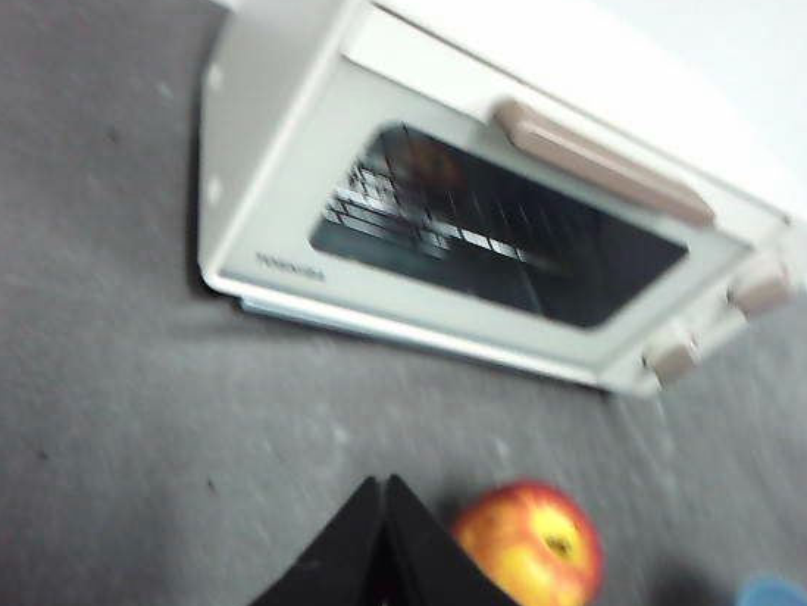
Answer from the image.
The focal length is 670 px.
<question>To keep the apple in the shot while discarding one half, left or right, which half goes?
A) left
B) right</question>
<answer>A</answer>
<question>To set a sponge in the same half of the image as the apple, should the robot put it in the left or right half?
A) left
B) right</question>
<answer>B</answer>
